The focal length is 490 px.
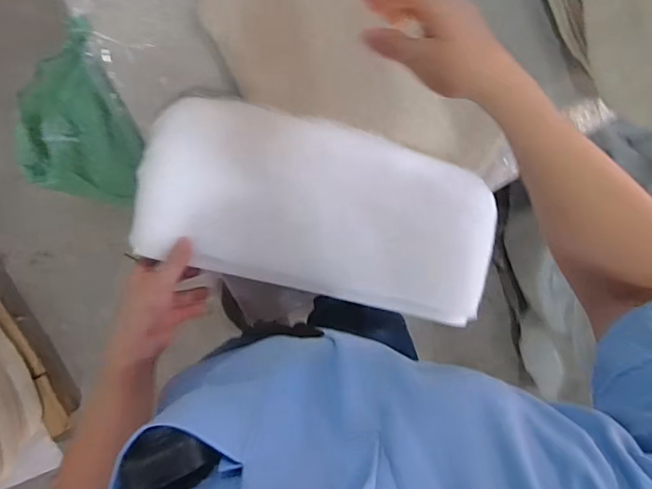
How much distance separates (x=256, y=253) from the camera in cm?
63.8

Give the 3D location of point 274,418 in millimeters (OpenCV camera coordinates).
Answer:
(-33, 110, 311)

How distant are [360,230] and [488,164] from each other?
21.8 centimetres

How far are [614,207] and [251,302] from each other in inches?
16.75

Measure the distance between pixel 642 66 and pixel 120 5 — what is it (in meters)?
0.688

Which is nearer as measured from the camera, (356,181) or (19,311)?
(356,181)

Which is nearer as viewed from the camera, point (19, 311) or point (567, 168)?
point (567, 168)

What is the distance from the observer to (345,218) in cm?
67.2

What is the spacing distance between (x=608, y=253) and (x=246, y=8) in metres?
0.539

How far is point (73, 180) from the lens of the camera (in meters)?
0.780

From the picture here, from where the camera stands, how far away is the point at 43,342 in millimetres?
1309

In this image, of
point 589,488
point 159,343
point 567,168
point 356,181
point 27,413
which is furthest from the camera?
point 27,413

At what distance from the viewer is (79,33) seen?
0.646 metres

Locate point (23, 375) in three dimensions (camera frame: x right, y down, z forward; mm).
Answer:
(-742, 322, 1206)

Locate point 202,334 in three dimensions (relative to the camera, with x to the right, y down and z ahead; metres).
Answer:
(-0.346, 0.254, 1.380)

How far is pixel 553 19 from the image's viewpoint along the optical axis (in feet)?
2.407

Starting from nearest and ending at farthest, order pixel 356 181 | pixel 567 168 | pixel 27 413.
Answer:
pixel 567 168
pixel 356 181
pixel 27 413

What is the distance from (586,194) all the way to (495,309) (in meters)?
1.171

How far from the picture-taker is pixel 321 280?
0.665 m

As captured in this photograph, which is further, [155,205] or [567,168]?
[155,205]

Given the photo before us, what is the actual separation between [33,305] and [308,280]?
1024 millimetres

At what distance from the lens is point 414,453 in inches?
10.61

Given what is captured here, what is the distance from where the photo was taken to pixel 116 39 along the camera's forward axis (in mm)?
647
